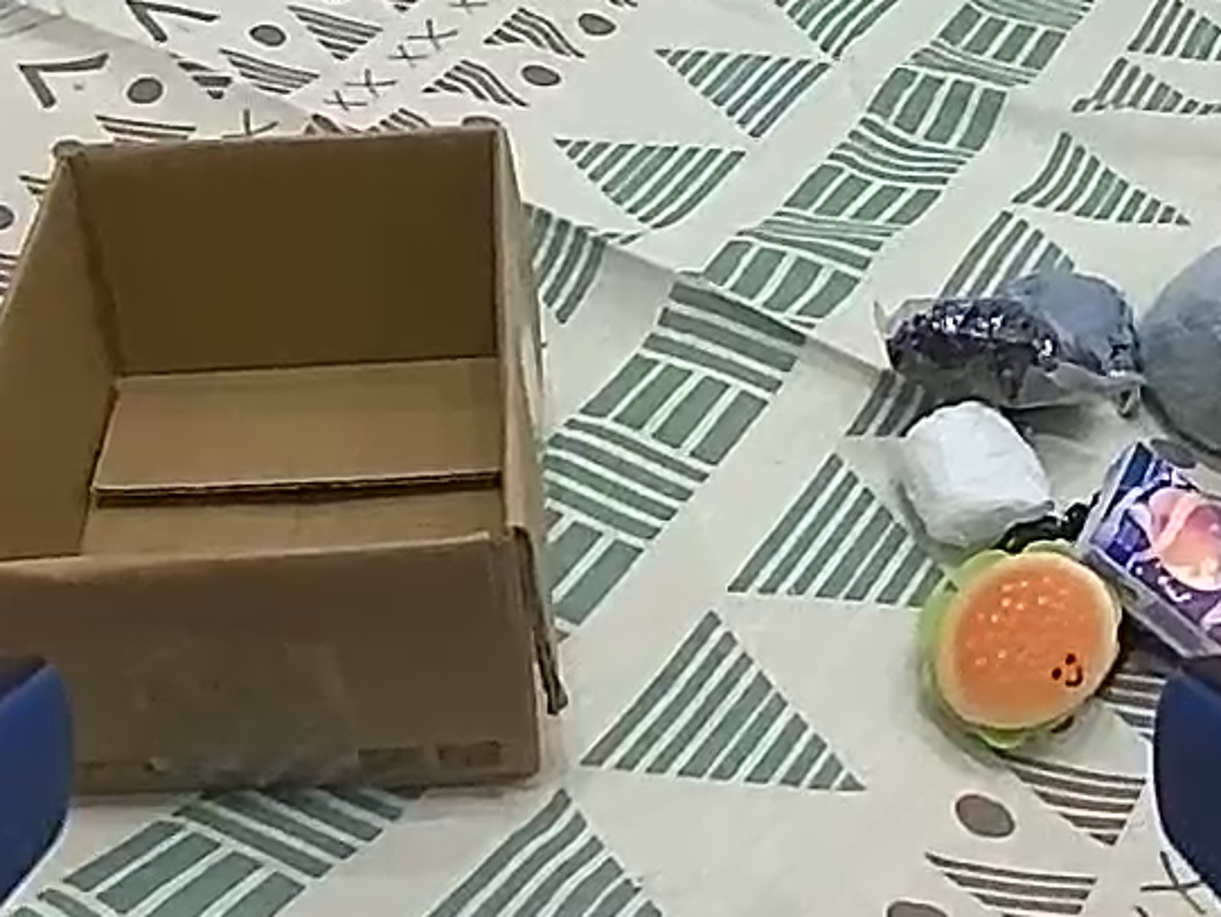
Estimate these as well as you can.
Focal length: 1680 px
Suppose a calibration error shifted a marker from the tissue pack to the white roll. In which direction is the shift, right or left?
left
Which direction, left or right in the image, do you nudge the white roll to move it farther from the tissue pack?
left
